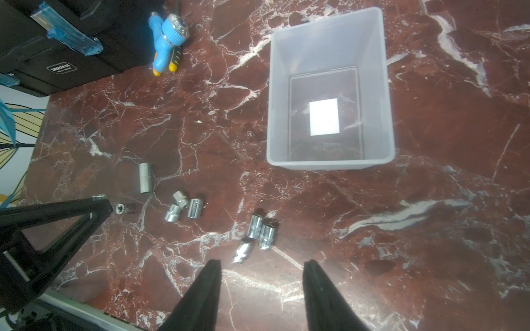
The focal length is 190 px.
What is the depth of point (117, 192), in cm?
34.0
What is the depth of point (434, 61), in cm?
22.1
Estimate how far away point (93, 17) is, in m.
0.269
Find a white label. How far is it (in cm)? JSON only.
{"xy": [324, 108], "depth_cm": 24.9}
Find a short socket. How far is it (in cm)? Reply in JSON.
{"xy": [174, 213], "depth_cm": 27.7}
